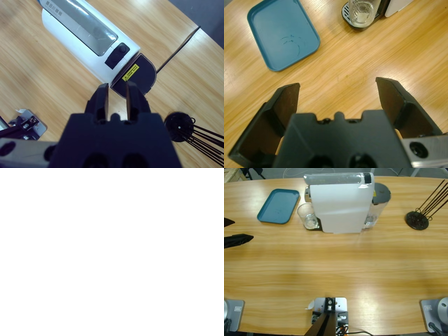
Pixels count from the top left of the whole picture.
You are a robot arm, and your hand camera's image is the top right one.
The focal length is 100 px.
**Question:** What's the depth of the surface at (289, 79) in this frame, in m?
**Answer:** 0.296 meters

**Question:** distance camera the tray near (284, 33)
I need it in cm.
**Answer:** 30.9 centimeters

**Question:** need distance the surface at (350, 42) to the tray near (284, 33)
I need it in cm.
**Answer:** 20.1 centimeters

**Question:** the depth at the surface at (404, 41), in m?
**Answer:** 0.278 meters

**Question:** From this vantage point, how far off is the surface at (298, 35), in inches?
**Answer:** 12.0 inches

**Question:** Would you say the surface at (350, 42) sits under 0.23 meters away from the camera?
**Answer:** No

